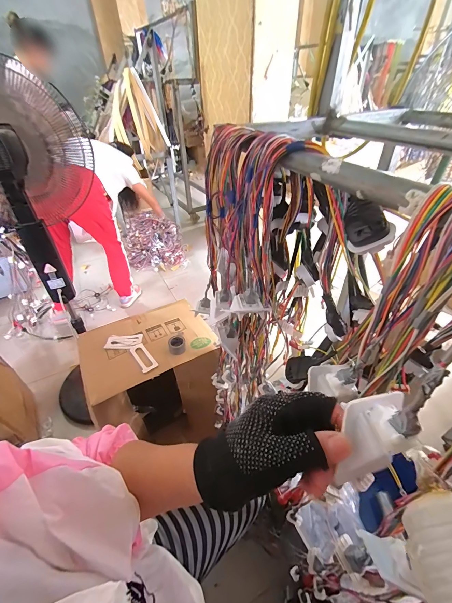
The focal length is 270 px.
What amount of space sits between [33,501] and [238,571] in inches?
37.92

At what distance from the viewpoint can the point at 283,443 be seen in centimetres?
20.4

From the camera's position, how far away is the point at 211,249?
518mm

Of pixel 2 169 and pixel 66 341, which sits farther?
pixel 66 341

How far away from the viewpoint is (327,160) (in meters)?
0.264

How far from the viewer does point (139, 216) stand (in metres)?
2.247

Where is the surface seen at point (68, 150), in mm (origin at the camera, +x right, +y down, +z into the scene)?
(-798, -765, 1388)

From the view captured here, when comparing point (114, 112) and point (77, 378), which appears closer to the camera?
point (77, 378)

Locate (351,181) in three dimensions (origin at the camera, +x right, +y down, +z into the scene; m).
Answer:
(0.111, -0.106, 0.243)

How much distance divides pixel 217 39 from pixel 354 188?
222.2 centimetres

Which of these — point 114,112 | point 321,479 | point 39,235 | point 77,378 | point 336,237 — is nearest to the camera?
point 321,479

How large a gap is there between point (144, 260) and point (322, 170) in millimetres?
2042

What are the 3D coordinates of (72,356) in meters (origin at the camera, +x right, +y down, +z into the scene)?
(-0.832, 0.297, 1.484)

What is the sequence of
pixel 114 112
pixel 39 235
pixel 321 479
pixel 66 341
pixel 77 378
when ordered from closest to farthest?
pixel 321 479 < pixel 39 235 < pixel 77 378 < pixel 66 341 < pixel 114 112

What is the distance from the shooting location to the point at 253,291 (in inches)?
15.76

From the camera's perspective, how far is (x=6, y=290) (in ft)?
5.720

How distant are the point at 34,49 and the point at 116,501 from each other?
282.2cm

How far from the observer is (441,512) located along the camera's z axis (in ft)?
0.441

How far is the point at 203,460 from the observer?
230 mm

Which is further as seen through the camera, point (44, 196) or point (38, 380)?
point (38, 380)

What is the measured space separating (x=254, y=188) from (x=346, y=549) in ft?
1.546

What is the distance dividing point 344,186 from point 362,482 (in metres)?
0.389

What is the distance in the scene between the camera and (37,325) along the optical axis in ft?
5.510
